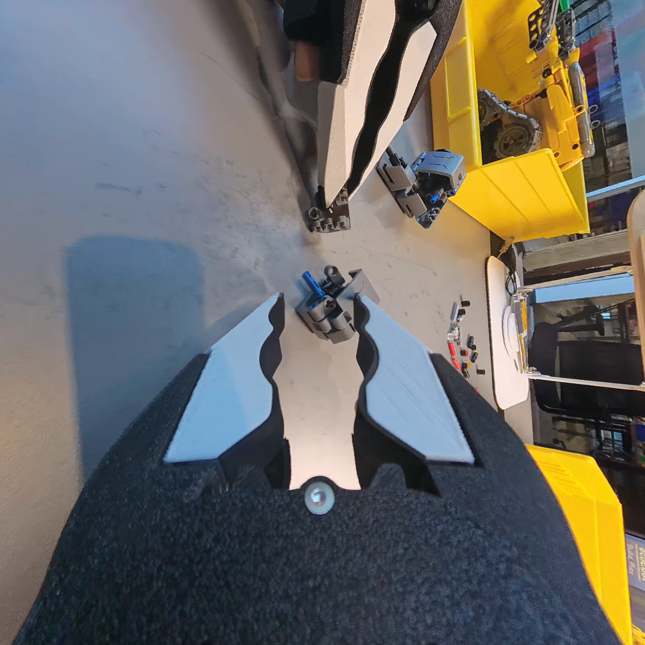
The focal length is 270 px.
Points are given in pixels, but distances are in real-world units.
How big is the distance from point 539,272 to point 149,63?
2.795 meters

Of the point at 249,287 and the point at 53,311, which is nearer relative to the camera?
the point at 53,311

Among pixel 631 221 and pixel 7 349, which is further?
pixel 631 221

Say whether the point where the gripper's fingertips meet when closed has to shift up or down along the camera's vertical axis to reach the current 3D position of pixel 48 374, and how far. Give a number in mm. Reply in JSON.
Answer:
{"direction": "down", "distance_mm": 33}

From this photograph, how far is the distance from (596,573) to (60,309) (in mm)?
624

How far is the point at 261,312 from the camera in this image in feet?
0.380

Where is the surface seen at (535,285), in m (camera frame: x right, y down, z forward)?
(0.338, -0.058, 0.430)

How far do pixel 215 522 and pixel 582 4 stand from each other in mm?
6301

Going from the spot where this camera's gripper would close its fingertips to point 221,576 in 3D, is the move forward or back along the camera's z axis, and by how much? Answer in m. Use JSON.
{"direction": "back", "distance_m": 0.111}

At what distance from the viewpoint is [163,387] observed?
12.0 centimetres

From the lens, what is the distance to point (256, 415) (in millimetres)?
72

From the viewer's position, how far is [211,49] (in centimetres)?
14.7

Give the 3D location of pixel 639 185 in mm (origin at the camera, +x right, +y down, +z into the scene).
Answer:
(3243, -1401, 2769)

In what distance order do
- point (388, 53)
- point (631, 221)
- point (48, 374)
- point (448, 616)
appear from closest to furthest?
point (448, 616) < point (48, 374) < point (388, 53) < point (631, 221)

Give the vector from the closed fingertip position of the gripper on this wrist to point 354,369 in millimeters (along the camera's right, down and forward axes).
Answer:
(24, 49, 48)

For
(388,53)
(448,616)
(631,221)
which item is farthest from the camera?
(631,221)

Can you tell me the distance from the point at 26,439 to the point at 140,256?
0.077 meters

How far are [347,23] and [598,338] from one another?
4.827m

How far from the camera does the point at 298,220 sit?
0.581ft

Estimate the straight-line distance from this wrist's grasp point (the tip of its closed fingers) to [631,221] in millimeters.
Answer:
403

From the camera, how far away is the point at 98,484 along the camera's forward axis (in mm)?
57

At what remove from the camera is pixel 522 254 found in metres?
0.540

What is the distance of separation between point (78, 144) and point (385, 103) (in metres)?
0.153

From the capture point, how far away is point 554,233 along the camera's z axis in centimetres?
42.3

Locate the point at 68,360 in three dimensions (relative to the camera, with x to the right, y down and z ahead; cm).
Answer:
(-9.5, 1.4, 10.1)

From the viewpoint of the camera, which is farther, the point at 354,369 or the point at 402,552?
the point at 354,369

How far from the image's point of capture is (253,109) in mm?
161
